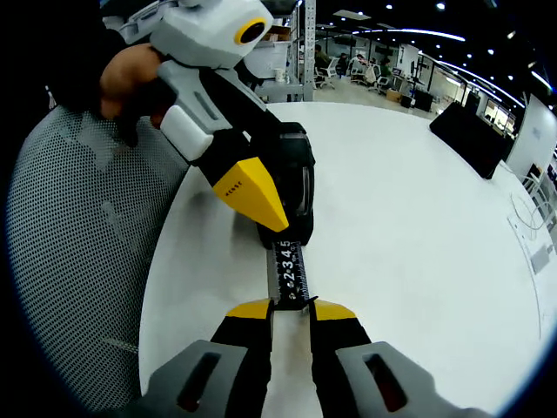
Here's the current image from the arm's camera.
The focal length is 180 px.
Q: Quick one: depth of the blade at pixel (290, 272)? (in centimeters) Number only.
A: 12.8
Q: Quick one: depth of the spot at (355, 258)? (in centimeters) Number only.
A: 14.3
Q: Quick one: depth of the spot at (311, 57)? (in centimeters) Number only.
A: 64.8
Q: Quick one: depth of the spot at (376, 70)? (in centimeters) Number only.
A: 312.5
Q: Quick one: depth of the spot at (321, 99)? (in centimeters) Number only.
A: 258.3
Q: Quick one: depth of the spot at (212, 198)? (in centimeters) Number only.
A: 19.5
